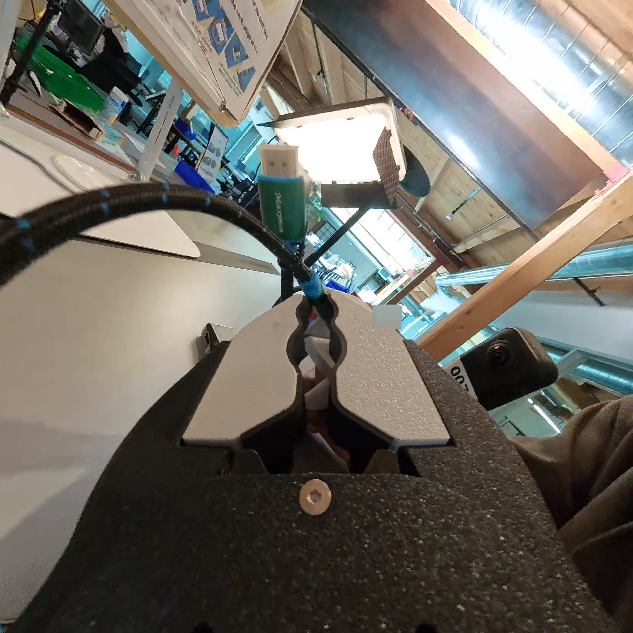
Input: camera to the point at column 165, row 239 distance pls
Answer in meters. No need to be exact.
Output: About 0.32 meters.
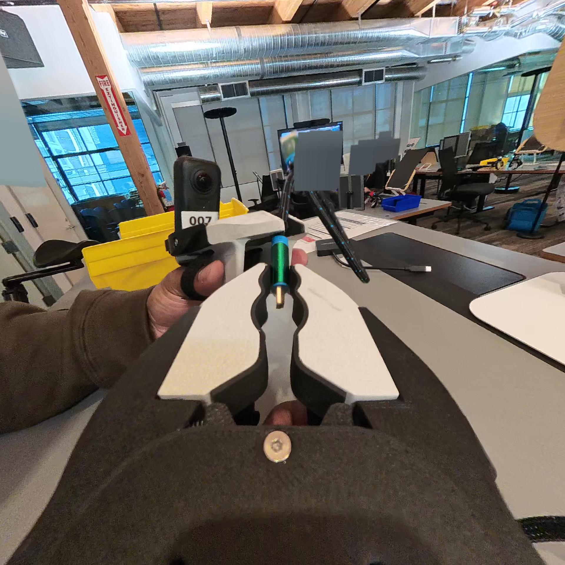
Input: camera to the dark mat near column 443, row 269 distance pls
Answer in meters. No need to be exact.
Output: About 0.35 meters.
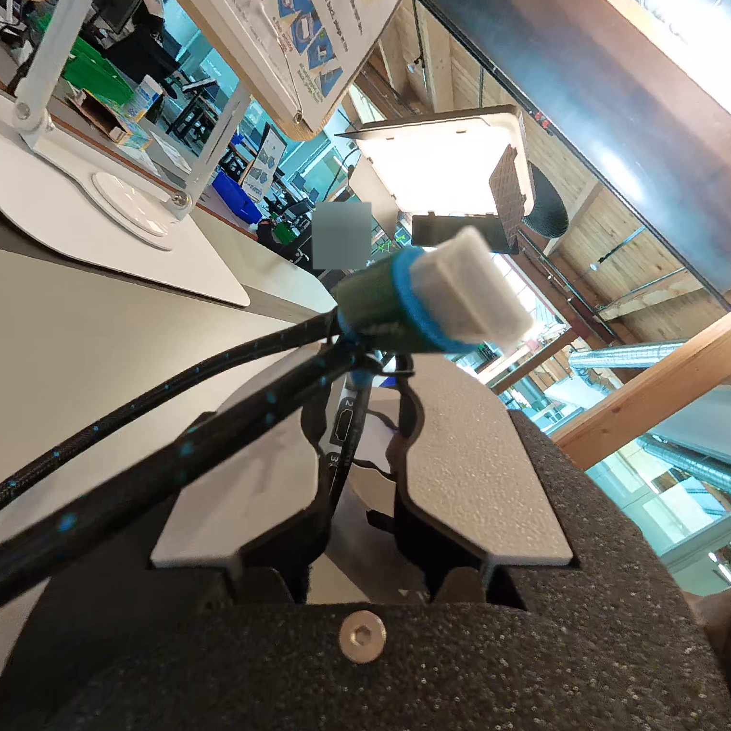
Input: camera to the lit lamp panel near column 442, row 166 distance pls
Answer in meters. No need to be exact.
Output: About 0.65 meters.
